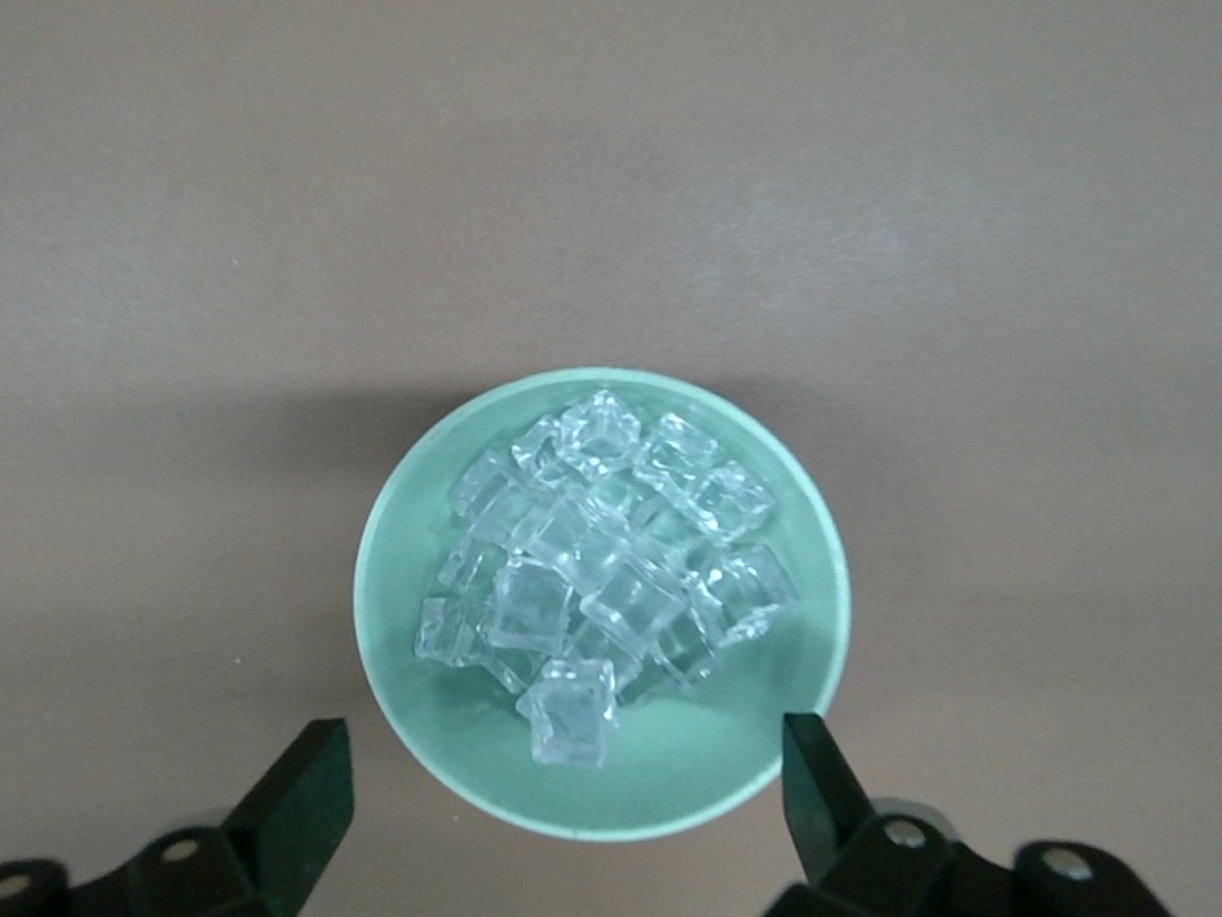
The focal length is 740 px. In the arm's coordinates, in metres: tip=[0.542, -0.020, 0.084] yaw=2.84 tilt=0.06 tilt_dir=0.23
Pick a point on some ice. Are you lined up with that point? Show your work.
Ice: pixel (566, 705)
Where the gripper would land: (587, 633)
Error right in the image ≈ -0.007 m
Error up in the image ≈ -0.022 m
Image right, in the arm's axes = (cos(yaw), sin(yaw)) = (cos(2.84), sin(2.84)) = (-0.955, 0.297)
Image up, in the arm's axes = (-sin(yaw), cos(yaw)) = (-0.297, -0.955)
Move = error right × image right + error up × image up = -0.007 × (-0.955, 0.297) + (-0.022) × (-0.297, -0.955) = (0.013, 0.019) m
Goal = tip + move = (0.542, -0.020) + (0.013, 0.019) = (0.555, -0.001) m
Length of the move = √(0.013² + 0.019²) = 0.023 m
Lined up (within 0.02 m)? 0.023 ≥ 0.02, so no
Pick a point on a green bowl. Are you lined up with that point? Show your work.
Green bowl: pixel (697, 753)
Where the gripper would land: (587, 633)
Error right in the image ≈ 0.032 m
Error up in the image ≈ -0.032 m
Image right, in the arm's axes = (cos(yaw), sin(yaw)) = (cos(2.84), sin(2.84)) = (-0.955, 0.297)
Image up, in the arm's axes = (-sin(yaw), cos(yaw)) = (-0.297, -0.955)
Move = error right × image right + error up × image up = 0.032 × (-0.955, 0.297) + (-0.032) × (-0.297, -0.955) = (-0.021, 0.040) m
Goal = tip + move = (0.542, -0.020) + (-0.021, 0.040) = (0.521, 0.020) m
Length of the move = √((-0.021)² + 0.040²) = 0.045 m
Lined up (within 0.02 m)? 0.045 ≥ 0.02, so no
